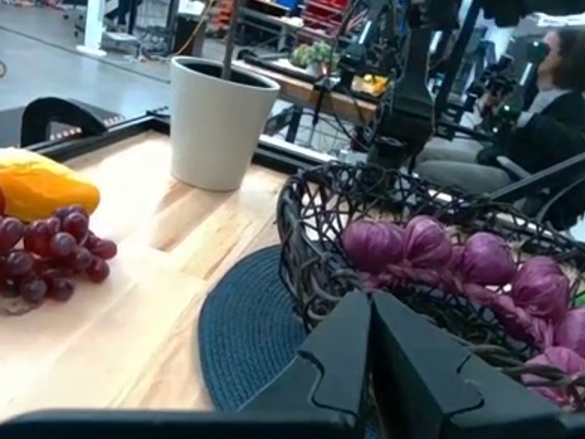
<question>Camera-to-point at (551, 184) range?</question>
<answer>70.0 centimetres.</answer>
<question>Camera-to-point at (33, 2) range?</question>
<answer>599.1 centimetres.</answer>
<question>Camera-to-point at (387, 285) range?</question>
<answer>44.5 centimetres.</answer>
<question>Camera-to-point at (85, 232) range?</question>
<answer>39.8 centimetres.</answer>
